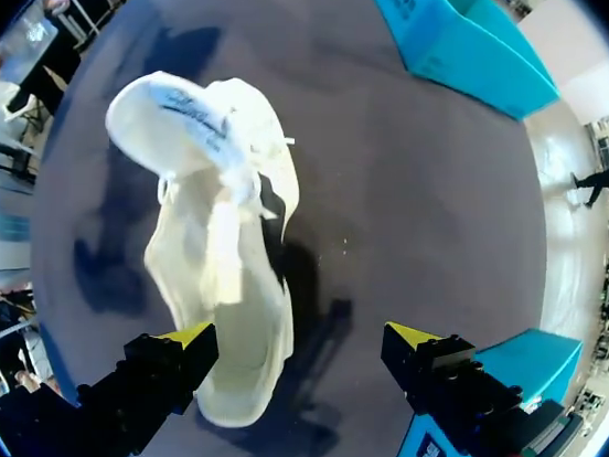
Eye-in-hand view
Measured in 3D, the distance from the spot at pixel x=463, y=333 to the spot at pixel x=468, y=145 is 26.6 cm.
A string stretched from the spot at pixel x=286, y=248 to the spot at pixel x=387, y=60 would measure 30.8 cm.
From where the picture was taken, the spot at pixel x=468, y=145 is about 26.1 cm away.
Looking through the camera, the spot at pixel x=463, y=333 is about 23.7 cm away.
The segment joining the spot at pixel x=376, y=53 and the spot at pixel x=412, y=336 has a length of 36.0 cm.
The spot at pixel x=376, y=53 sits 26.2 cm from the camera.
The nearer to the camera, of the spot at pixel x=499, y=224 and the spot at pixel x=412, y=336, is the spot at pixel x=412, y=336.
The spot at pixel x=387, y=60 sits 26.2 cm from the camera.
